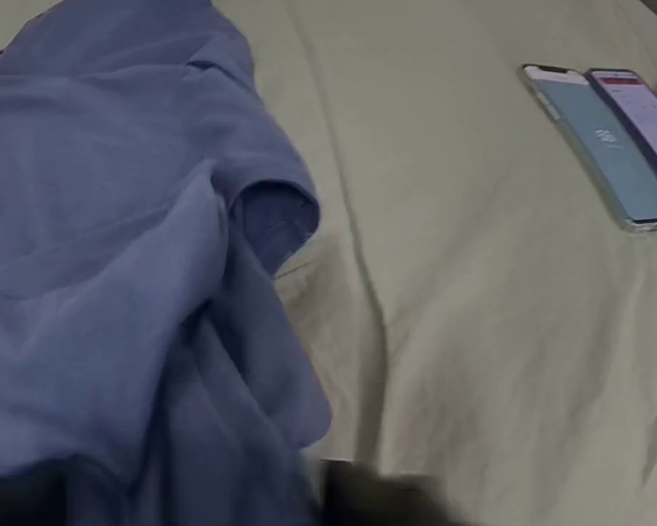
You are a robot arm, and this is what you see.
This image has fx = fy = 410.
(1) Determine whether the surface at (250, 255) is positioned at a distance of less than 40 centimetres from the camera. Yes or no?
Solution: yes
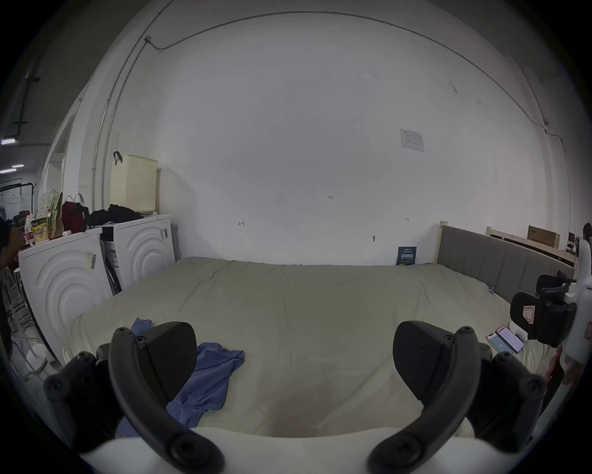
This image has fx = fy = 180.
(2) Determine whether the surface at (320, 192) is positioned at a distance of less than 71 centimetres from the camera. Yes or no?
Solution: no
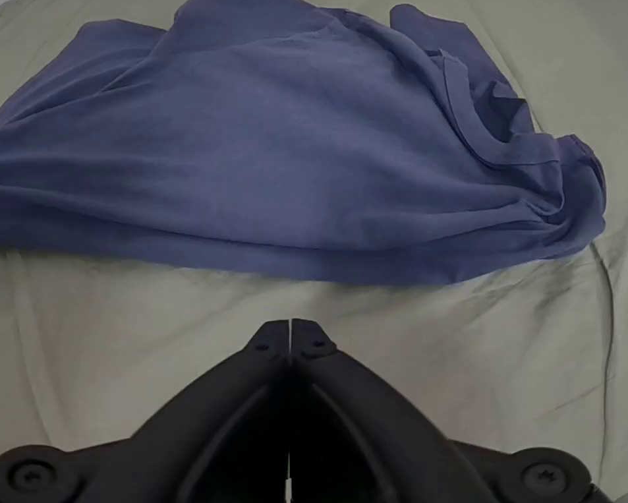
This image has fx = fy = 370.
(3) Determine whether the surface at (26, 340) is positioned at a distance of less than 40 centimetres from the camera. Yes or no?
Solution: yes
